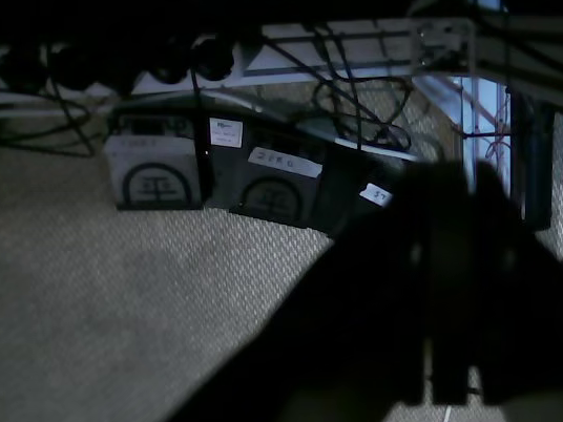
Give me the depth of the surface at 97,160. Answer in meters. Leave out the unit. 0.696
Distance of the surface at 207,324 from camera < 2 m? Yes.
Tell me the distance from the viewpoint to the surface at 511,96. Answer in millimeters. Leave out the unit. 543
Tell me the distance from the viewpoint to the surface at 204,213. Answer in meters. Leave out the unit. 0.702
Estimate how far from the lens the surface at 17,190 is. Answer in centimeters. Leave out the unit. 71.6
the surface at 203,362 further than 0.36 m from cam Yes.
